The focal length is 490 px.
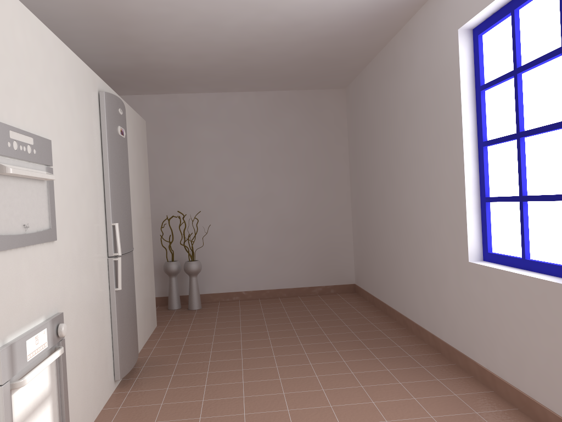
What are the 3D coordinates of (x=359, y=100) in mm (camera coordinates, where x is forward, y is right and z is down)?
(5366, 862, -1219)

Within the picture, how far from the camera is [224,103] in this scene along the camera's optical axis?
5.84m

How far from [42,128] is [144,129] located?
256 centimetres

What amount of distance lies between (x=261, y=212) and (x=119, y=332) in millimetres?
2974

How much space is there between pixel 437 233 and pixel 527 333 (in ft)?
3.72

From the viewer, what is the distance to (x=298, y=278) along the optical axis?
5.94 m

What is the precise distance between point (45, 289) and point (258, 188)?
3.92m

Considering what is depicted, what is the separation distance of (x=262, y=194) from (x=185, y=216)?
95 cm

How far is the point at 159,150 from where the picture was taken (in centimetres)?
577

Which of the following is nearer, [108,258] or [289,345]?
[108,258]

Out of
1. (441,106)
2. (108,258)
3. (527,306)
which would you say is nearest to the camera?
(527,306)

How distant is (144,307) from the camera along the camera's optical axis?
13.7 ft

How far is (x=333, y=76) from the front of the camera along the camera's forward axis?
5.36m

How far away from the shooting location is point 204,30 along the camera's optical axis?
3769mm

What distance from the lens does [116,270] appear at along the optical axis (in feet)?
10.3

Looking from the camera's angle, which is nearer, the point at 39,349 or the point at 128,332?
the point at 39,349

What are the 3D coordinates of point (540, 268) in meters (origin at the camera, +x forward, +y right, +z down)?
(2.46, 1.31, 0.29)

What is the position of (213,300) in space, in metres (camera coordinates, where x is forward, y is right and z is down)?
(5.84, -0.81, 1.07)

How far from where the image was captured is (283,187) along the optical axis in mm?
5915

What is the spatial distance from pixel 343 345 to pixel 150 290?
1.86 metres

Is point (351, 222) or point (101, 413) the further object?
point (351, 222)

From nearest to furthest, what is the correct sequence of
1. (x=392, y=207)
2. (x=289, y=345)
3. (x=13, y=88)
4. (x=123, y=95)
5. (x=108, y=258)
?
(x=13, y=88) → (x=108, y=258) → (x=289, y=345) → (x=392, y=207) → (x=123, y=95)

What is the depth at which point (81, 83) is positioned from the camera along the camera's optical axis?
2736 mm
